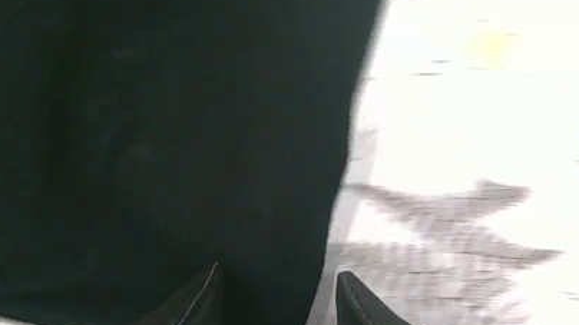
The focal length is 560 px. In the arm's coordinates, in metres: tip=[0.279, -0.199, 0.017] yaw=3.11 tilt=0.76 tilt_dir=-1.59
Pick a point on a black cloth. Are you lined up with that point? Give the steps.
Black cloth: pixel (98, 63)
Going straight down, the gripper lands at: (277, 274)
Gap right in the image ~ -0.049 m
Gap up in the image ~ 0.057 m
Image right, in the arm's axes = (cos(yaw), sin(yaw)) = (cos(3.11), sin(3.11)) = (-1.000, 0.032)
Image up, in the arm's axes = (-sin(yaw), cos(yaw)) = (-0.032, -1.000)
Move = gap right * image right + gap up * image up = -0.049 * (-1.000, 0.032) + 0.057 * (-0.032, -1.000) = (0.047, -0.059) m
Target = tip + move = (0.279, -0.199) + (0.047, -0.059) = (0.326, -0.258) m
Length of the move = sqrt(0.047**2 + (-0.059)**2) = 0.075 m
Lined up (within 0.02 m)? 0.075 >= 0.02, so no
